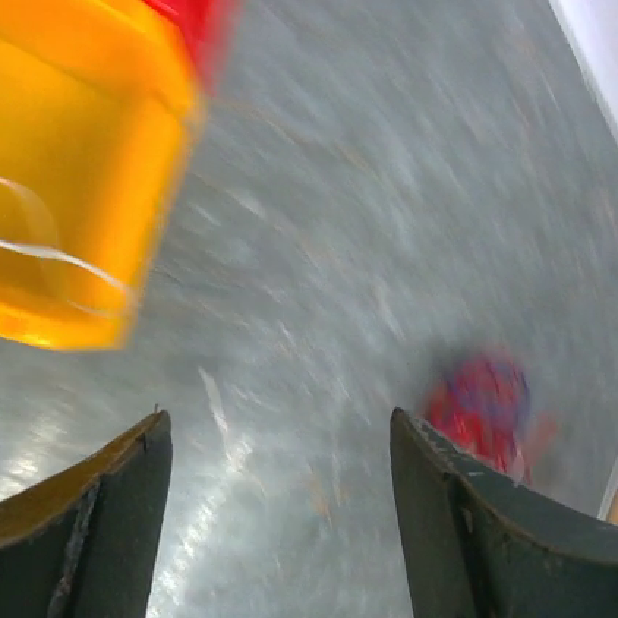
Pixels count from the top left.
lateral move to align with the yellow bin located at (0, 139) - 118 millimetres left
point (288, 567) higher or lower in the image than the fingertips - lower
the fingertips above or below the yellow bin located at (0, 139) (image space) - below
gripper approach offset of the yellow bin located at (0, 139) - 142 millimetres
